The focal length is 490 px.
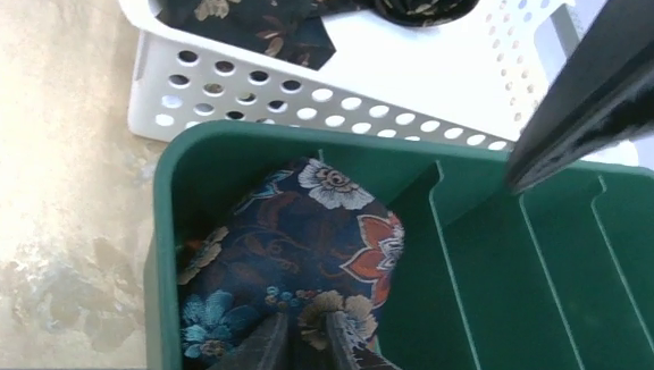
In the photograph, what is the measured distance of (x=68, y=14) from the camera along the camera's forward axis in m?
0.26

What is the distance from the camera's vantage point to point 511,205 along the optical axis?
0.881 feet

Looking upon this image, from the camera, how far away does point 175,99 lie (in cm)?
21.5

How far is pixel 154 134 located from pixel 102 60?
5.5 centimetres

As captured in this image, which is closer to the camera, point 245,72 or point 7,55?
point 245,72

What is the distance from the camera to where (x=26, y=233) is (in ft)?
0.66

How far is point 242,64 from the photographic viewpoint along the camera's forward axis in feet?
0.64

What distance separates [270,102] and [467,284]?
15.9 cm

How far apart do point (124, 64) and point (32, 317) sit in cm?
13.8

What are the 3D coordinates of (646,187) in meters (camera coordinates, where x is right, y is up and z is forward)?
(0.190, -0.002, 0.297)

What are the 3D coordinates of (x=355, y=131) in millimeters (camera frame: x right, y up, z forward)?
(14, 26, 245)

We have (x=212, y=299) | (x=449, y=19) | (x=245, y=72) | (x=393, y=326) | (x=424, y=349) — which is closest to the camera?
(x=212, y=299)

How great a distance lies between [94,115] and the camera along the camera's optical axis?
241 mm

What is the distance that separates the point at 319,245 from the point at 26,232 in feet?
0.44

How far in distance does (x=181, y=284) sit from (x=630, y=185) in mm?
268

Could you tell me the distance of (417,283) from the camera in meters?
0.23

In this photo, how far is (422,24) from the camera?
38.9 cm

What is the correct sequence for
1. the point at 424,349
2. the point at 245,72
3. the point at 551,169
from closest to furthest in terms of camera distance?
the point at 551,169
the point at 245,72
the point at 424,349

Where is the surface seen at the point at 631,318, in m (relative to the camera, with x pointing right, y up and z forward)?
(0.163, -0.072, 0.265)

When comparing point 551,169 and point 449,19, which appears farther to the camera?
point 449,19

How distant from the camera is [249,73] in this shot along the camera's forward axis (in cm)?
20.3

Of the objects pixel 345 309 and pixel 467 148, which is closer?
pixel 345 309

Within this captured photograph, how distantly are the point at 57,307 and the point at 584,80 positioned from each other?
0.20m
